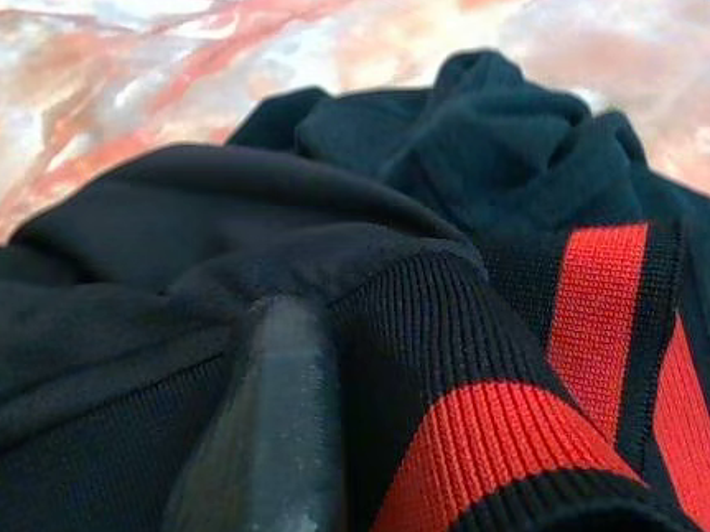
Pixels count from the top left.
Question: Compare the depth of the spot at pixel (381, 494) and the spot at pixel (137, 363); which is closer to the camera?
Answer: The spot at pixel (381, 494)

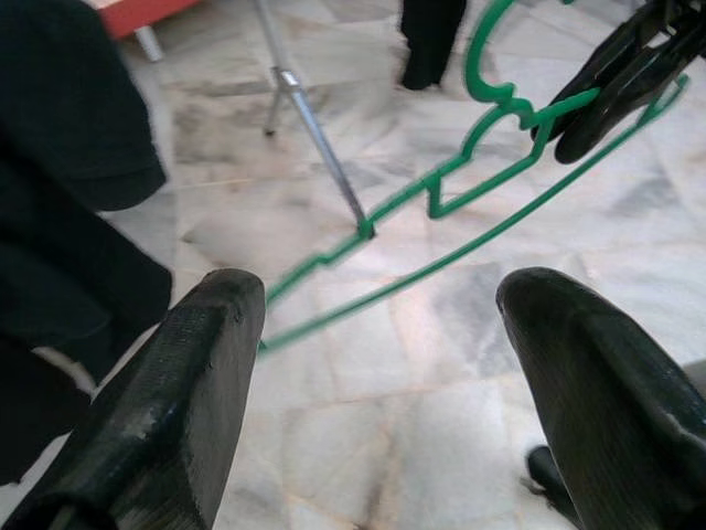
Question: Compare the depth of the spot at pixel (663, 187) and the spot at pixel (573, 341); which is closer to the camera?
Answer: The spot at pixel (573, 341)

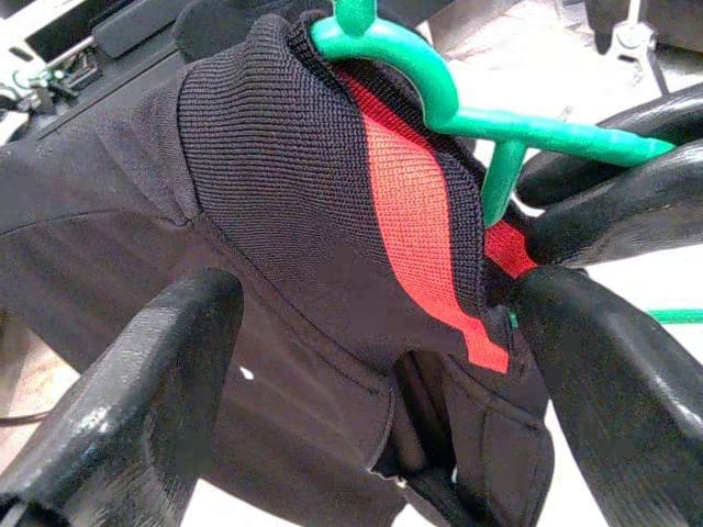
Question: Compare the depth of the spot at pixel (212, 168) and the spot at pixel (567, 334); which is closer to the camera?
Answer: The spot at pixel (567, 334)

